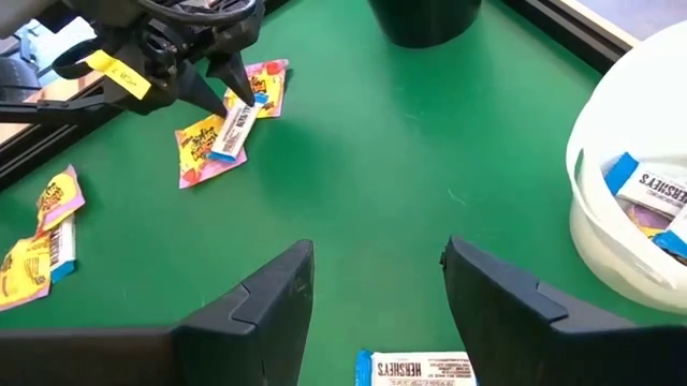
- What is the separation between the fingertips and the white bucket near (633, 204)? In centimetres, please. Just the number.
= 23.0
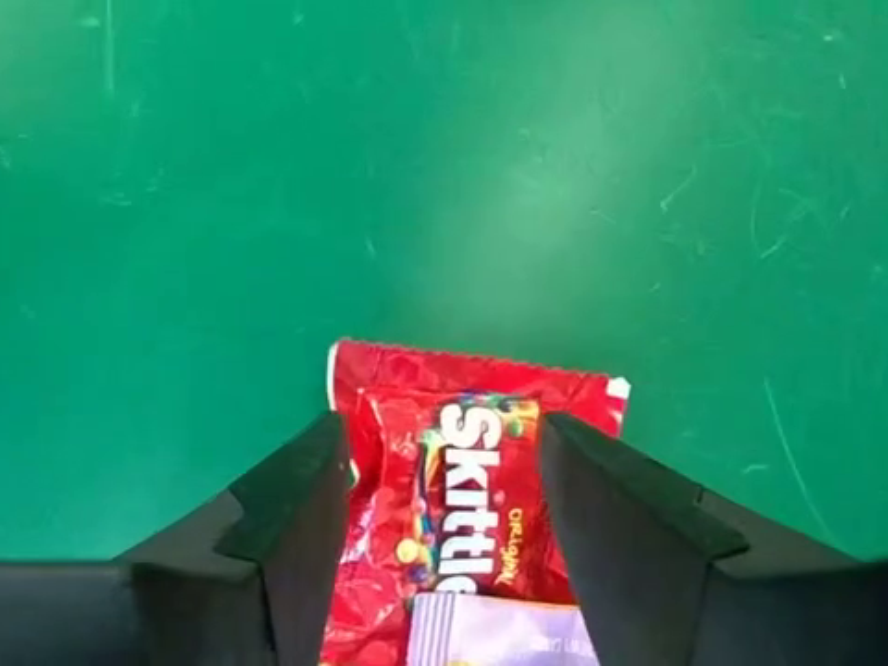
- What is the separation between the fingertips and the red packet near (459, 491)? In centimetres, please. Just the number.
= 3.1
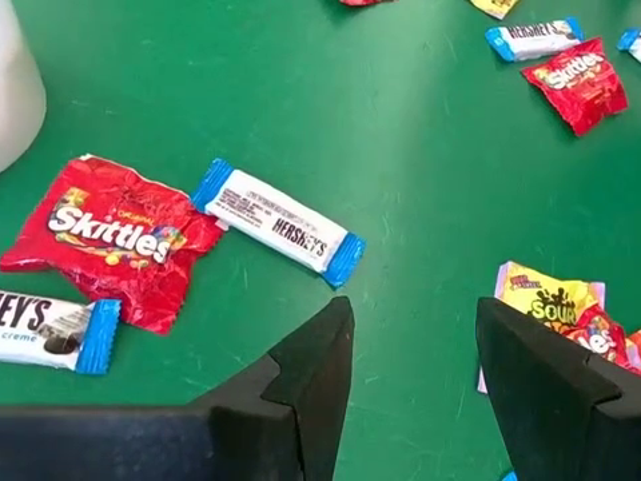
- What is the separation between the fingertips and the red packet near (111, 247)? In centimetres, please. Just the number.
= 17.1
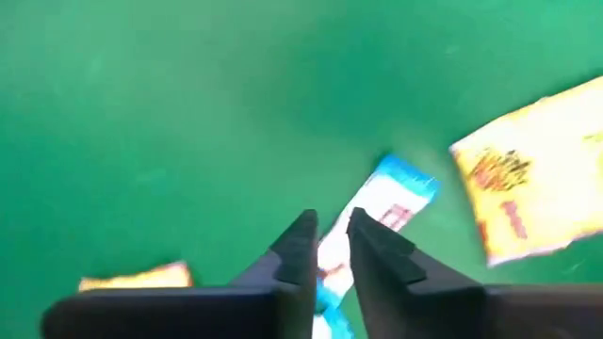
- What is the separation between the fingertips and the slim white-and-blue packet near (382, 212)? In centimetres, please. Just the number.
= 5.0
